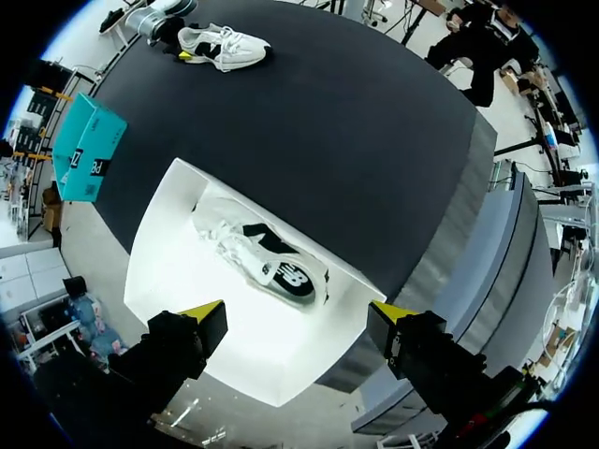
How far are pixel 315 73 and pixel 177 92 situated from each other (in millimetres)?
376

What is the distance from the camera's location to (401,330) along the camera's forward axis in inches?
2.63

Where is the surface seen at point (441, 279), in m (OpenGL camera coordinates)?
(0.362, -0.126, -0.393)

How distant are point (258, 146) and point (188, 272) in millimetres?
319

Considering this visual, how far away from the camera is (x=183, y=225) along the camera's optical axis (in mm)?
382

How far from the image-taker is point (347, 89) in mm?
367

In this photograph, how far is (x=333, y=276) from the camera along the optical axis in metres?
0.39

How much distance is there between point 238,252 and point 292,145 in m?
0.24

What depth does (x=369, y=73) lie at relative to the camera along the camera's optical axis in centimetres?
36.2

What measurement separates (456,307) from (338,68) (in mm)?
718

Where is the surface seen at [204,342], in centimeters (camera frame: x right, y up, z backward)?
(-4.5, -5.4, -7.6)

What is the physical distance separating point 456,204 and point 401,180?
182 mm

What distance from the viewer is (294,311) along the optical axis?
394 millimetres

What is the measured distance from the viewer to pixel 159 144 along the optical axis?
381 mm

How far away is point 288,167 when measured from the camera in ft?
1.25

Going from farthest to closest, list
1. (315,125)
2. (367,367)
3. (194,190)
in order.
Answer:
(367,367) > (315,125) > (194,190)

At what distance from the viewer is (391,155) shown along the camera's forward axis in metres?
0.38

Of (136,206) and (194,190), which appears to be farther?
(136,206)

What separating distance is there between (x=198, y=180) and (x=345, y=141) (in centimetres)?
30.7

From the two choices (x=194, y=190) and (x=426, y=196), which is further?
(x=426, y=196)

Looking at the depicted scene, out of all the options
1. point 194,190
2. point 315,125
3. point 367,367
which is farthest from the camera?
point 367,367

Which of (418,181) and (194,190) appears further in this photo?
(418,181)

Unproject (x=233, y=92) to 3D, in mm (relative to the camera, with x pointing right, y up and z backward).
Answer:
(-153, 328, -371)
